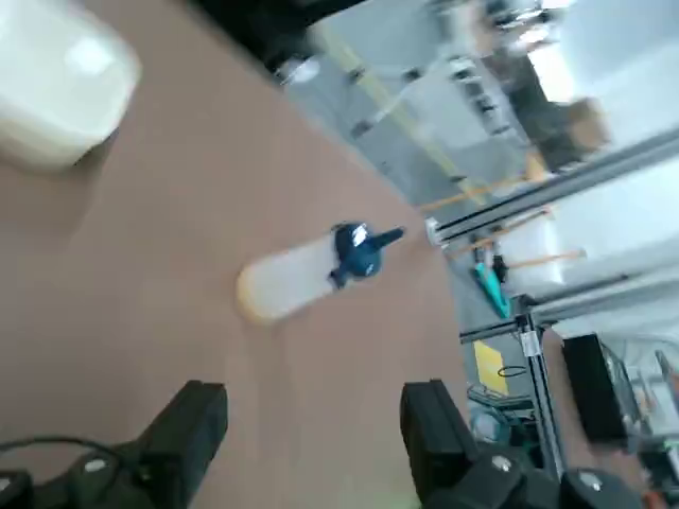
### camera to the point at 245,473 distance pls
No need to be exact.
39cm.

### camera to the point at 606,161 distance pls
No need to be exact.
74cm.

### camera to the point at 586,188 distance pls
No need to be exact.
77cm.

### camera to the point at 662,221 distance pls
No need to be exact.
303cm.

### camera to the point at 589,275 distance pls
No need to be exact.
344cm.

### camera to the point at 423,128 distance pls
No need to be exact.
315cm.

